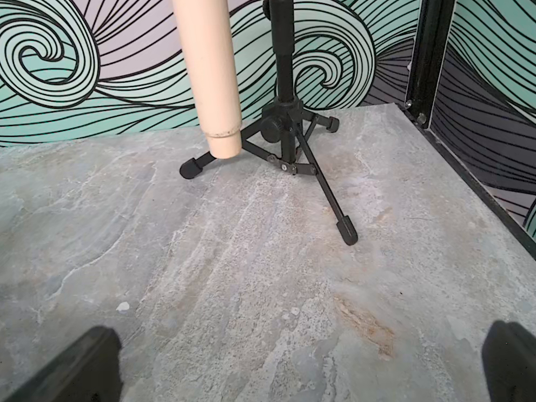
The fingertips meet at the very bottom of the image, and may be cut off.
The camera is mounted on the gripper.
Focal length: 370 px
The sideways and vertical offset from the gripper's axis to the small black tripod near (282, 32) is 1.3 cm left and 6.2 cm up.
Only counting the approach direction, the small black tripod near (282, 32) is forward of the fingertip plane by 26.2 cm.
